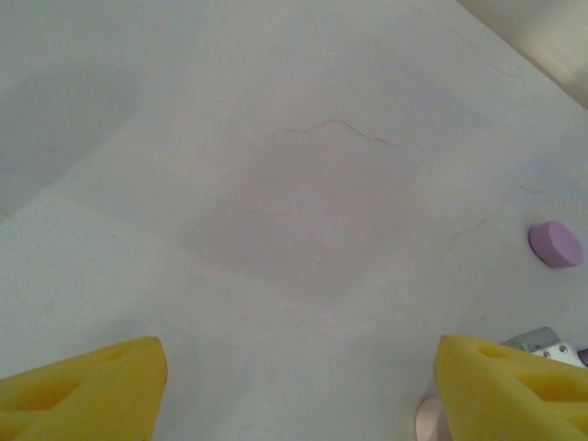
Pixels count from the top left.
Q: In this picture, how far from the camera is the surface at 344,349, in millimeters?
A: 255mm.
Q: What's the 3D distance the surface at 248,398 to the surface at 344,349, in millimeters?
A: 76mm.
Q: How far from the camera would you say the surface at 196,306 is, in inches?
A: 9in.
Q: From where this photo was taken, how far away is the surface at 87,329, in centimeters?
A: 19cm.
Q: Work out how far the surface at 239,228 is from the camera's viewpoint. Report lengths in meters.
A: 0.25m.
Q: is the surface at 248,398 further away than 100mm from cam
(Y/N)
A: Y.
